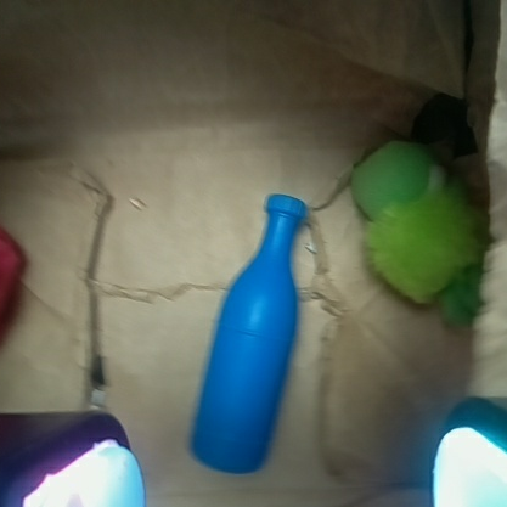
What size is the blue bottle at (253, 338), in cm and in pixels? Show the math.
Physical size ~ 11.0 cm
Edge pixels: (223, 471), (286, 196)
Size in the image = sqrt((286 - 223)**2 + (471 - 196)**2) = 282 px
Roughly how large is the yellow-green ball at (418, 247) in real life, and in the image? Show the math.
Physical size ~ 4.0 cm
Edge pixels: (383, 278), (467, 205)
Size in the image = sqrt((467 - 383)**2 + (278 - 205)**2) = 111 px
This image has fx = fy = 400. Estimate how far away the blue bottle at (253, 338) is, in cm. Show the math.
Depth = focal length * physical size / size in the image = 400 * 11.0 / 282 = 15.6 cm
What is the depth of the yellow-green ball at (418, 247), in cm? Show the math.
Depth = focal length * physical size / size in the image = 400 * 4.0 / 111 = 14.4 cm
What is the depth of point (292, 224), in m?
0.164
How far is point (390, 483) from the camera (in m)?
0.177
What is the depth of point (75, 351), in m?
0.174
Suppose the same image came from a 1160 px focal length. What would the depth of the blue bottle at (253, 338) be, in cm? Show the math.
Depth = focal length * physical size / size in the image = 1160 * 11.0 / 282 = 45.2 cm
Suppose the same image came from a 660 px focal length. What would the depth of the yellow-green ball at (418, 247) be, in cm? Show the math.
Depth = focal length * physical size / size in the image = 660 * 4.0 / 111 = 23.8 cm
